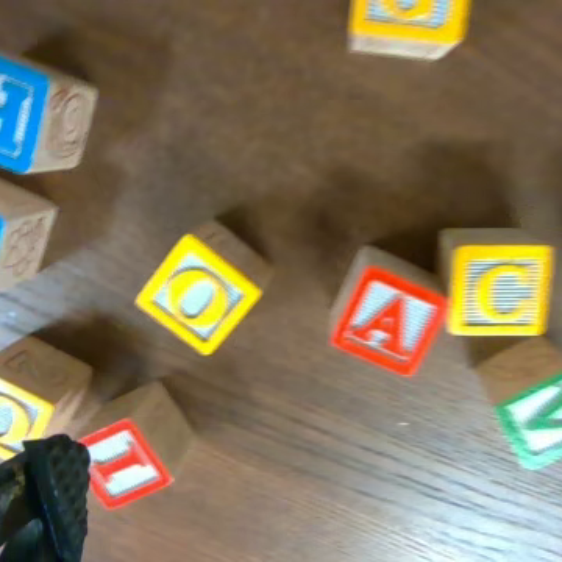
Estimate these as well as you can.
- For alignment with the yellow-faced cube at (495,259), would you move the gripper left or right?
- Right.
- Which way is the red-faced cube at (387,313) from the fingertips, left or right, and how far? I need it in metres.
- Right 0.017 m.
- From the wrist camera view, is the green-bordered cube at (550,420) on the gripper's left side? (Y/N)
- N.
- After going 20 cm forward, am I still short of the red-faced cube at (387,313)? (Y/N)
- N.
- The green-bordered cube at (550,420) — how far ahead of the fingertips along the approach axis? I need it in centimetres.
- 6.3 cm.
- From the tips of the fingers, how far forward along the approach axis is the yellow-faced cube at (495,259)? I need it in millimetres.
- 74 mm.
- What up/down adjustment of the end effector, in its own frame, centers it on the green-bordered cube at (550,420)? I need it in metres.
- Down 0.045 m.
